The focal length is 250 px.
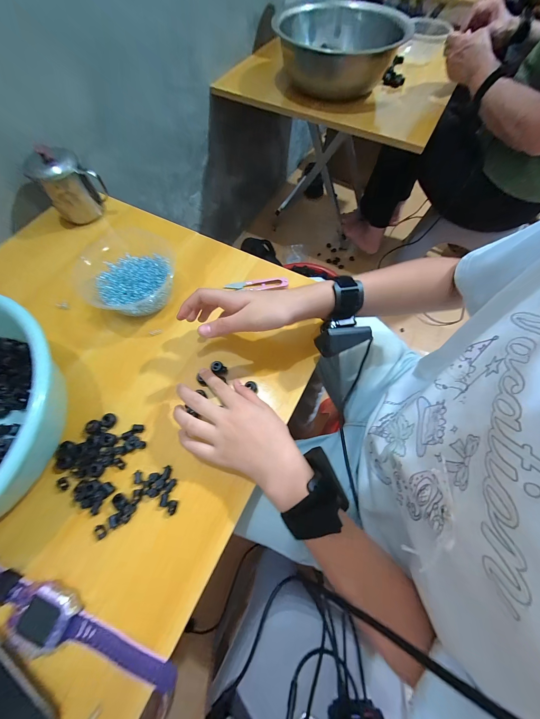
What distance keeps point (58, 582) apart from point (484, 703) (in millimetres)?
350

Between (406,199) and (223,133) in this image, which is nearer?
(223,133)

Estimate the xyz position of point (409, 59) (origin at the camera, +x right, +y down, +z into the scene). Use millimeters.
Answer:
(409, -877, 718)

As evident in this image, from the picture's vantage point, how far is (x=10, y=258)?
41.8 centimetres

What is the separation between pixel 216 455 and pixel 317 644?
0.377m

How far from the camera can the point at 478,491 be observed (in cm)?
14.9

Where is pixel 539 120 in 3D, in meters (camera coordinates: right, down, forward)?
(0.547, -0.484, 0.498)

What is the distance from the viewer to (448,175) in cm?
81.9

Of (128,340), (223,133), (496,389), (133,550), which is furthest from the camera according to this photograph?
(223,133)

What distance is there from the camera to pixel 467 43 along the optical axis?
1.853 ft

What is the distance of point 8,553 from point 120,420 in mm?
165

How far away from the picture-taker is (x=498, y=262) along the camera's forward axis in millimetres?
228

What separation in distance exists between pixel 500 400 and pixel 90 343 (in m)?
0.461

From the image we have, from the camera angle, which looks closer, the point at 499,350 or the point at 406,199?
the point at 499,350

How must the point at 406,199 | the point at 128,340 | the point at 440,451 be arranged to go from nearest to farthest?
the point at 440,451, the point at 128,340, the point at 406,199

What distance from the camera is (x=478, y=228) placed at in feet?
2.385

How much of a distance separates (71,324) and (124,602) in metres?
0.351

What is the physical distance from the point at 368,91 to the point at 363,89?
0.076ft

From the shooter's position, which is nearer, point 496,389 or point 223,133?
point 496,389

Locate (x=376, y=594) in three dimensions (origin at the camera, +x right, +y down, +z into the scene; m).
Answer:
(0.092, 0.204, 0.213)

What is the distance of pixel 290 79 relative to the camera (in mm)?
588

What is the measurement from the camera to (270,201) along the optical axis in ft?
4.072

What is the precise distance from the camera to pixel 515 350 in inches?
6.67
